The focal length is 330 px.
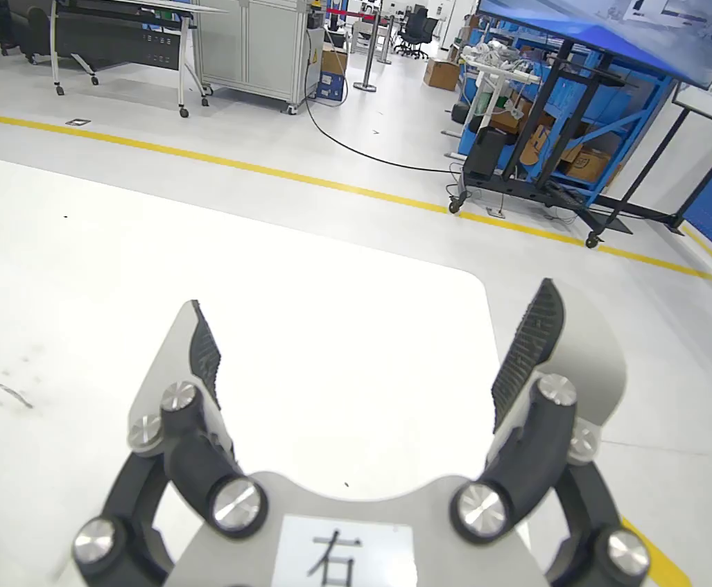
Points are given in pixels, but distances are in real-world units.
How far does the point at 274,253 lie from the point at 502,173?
2.45 meters

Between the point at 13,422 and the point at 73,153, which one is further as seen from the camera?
the point at 73,153

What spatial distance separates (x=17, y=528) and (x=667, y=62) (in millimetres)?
2934

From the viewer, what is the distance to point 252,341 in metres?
0.34

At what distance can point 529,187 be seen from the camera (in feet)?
7.72

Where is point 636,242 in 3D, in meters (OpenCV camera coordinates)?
(1.934, -0.354, 2.231)

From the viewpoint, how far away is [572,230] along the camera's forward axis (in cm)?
226.9

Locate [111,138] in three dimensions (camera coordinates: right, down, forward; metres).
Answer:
(-1.775, -1.129, 2.235)

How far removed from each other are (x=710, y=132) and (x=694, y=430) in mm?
2412

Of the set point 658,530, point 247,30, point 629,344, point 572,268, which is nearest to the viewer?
point 658,530

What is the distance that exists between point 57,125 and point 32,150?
0.46m

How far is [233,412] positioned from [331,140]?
2951 millimetres

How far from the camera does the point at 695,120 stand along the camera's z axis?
2.26 meters

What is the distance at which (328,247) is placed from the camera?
0.47 metres

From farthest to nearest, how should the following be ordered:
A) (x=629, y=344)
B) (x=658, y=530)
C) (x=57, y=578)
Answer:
1. (x=629, y=344)
2. (x=658, y=530)
3. (x=57, y=578)

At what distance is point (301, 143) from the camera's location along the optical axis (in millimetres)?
2695

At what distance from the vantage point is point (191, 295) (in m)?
0.37

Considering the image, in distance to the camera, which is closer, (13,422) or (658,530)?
(13,422)

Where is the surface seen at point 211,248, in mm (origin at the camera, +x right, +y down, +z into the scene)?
(-190, -62, 434)

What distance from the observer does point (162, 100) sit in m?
2.90

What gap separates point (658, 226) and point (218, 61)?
4.04 meters

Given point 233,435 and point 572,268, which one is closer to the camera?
point 233,435

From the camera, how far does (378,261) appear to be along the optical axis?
47.6 cm
